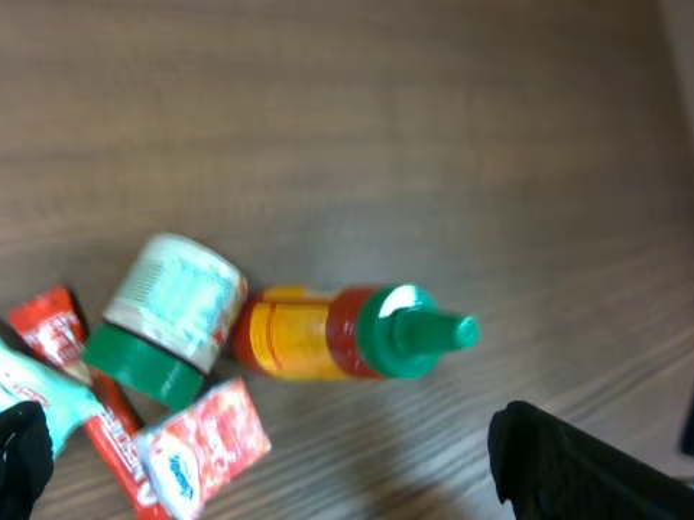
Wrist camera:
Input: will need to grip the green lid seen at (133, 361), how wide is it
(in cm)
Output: 2.4 cm
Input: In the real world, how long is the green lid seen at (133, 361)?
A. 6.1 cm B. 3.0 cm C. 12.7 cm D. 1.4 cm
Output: A. 6.1 cm
